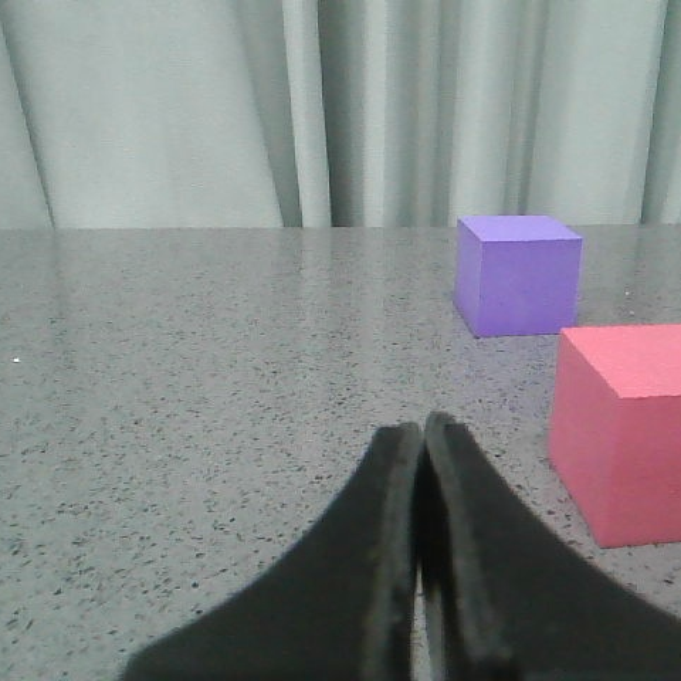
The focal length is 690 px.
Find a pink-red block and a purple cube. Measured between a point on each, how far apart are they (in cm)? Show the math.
Pink-red block: pixel (668, 422), depth: about 22.7 cm
Purple cube: pixel (518, 261), depth: about 39.9 cm
Offset across the image: about 6.8 cm
Depth offset = 39.9 - 22.7 = 17.2 cm
Straight-line distance = sqrt(offset across the image^2 + depth offset^2) = sqrt(6.8^2 + 17.2^2) = 18.5 cm
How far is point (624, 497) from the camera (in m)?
0.236
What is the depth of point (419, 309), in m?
0.454
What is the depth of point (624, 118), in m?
0.659
